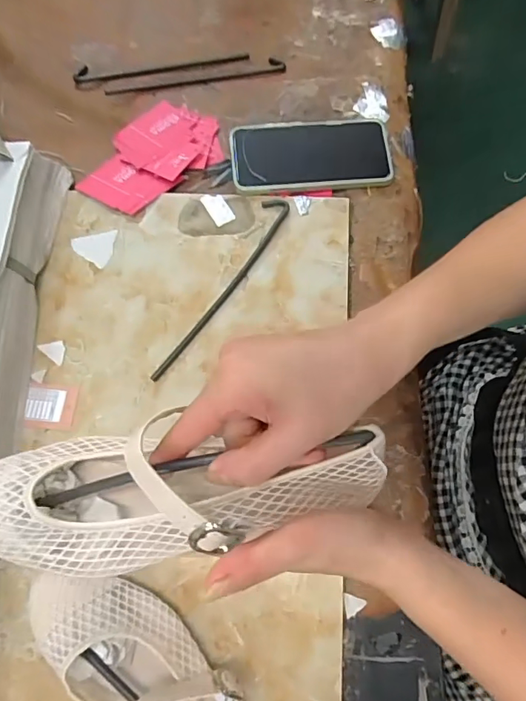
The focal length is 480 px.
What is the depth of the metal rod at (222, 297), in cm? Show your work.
Endpoints: (279, 198), (157, 381)
True size ~ 21.0 cm
Size in pixels = sqrt((279 - 157)**2 + (381 - 198)**2) = 220 px
Distance = focal length * true size / size in pixels = 480 * 21.0 / 220 = 45.8 cm
